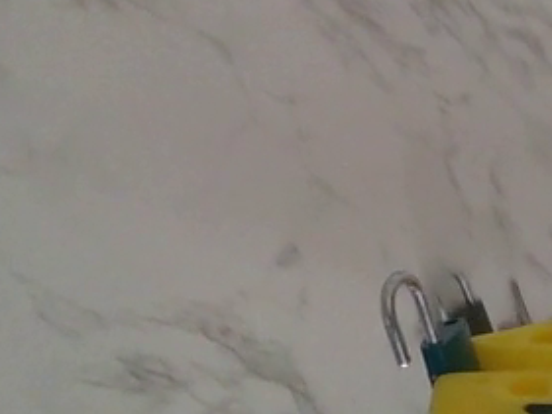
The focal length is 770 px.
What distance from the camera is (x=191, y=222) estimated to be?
12.43 inches

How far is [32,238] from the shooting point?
278 millimetres

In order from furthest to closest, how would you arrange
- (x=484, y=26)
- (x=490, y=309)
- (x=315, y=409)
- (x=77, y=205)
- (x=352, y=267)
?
(x=484, y=26) → (x=490, y=309) → (x=352, y=267) → (x=315, y=409) → (x=77, y=205)

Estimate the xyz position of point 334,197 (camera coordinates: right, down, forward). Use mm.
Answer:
(28, -5, 361)

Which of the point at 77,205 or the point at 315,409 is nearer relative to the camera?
the point at 77,205

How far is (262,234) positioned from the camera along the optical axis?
33.4cm

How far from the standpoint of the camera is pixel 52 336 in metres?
0.278

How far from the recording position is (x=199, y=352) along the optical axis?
1.019 ft

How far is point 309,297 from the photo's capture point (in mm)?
345

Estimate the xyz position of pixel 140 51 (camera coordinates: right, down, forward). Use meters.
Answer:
(-0.055, -0.064, 0.313)

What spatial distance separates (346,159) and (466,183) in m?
0.085

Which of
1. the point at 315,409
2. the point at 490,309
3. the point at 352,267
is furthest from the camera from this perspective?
the point at 490,309

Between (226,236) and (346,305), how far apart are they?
6.9cm

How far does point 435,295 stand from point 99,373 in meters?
0.177

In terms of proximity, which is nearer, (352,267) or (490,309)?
(352,267)

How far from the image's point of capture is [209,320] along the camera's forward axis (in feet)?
1.032

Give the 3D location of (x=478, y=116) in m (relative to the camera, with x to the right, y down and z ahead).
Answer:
(0.115, -0.051, 0.430)

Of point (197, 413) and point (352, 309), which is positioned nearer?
point (197, 413)

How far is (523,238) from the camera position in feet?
1.433

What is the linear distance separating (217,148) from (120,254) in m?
0.063

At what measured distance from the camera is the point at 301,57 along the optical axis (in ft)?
1.188

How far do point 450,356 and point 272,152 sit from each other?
14.2 cm

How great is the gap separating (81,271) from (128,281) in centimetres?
1.9
